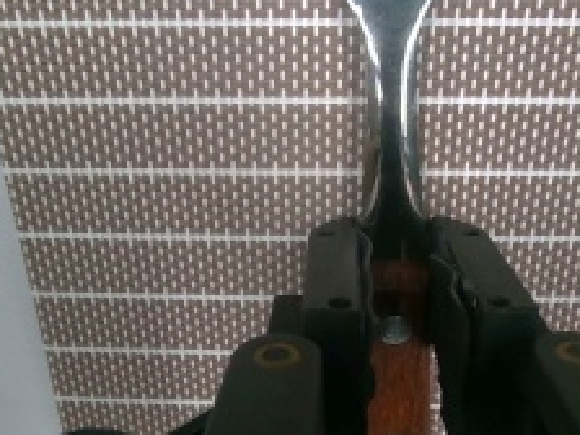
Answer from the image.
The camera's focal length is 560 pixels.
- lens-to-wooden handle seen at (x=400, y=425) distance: 9.1 cm
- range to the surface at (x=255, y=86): 9.9 cm
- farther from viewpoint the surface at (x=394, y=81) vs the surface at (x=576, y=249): the surface at (x=576, y=249)
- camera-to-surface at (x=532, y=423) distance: 6.7 cm
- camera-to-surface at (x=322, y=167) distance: 10.2 cm
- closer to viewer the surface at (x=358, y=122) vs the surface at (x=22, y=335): the surface at (x=358, y=122)
